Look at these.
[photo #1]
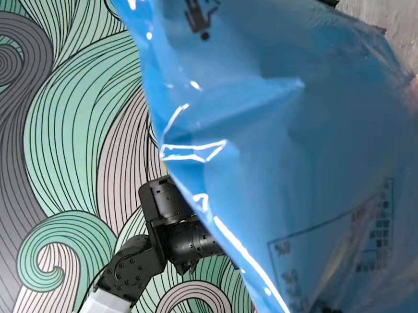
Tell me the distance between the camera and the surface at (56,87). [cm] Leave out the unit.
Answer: 83.8
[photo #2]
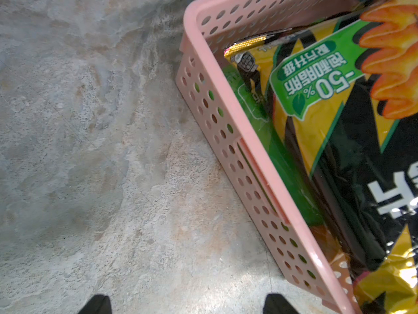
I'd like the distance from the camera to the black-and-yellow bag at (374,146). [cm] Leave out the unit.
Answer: 15.8
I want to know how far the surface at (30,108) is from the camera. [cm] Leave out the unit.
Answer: 18.4
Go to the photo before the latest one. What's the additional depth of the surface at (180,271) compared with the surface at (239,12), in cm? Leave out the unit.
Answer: 45.5
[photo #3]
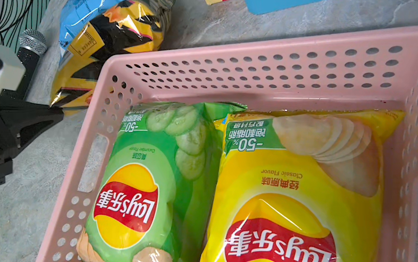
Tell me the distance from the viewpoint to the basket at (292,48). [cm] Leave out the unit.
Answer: 22.7
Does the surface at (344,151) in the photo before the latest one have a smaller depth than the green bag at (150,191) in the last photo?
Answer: yep
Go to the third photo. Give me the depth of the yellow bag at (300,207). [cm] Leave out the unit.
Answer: 17.8
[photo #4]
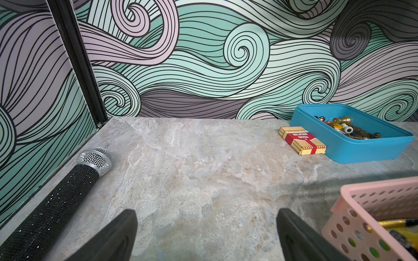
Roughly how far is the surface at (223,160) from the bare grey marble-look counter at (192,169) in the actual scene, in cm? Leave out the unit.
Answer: 7.3
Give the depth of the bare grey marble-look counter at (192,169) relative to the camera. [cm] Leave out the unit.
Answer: 29.6
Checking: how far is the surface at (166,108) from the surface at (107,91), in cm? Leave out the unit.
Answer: 18.4
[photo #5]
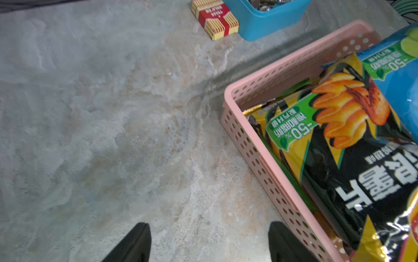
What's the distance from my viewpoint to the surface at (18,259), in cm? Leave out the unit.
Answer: 19.1
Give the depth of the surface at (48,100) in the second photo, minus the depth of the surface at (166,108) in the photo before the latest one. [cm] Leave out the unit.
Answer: -30.6
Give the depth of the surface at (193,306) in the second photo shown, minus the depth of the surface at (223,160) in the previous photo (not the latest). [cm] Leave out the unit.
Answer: -12.2
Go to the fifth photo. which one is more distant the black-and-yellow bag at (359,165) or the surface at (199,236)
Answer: surface at (199,236)
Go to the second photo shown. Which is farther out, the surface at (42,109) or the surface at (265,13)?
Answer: surface at (265,13)
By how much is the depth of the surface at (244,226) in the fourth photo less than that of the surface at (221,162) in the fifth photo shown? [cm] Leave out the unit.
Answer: 5.5
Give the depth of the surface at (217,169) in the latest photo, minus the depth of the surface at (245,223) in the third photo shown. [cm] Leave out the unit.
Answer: 7.2
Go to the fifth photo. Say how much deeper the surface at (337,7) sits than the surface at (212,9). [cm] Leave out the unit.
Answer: 12.1
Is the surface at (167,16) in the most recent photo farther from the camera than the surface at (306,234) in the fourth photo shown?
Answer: yep
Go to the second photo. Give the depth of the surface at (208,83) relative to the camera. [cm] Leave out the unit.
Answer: 17.7
